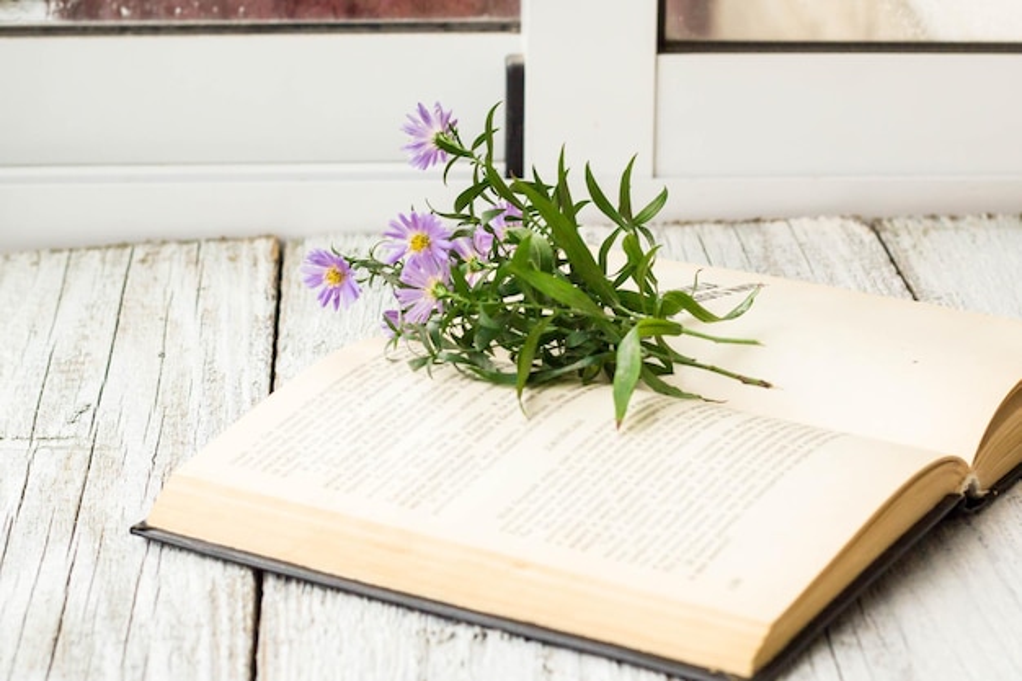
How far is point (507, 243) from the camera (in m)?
0.816
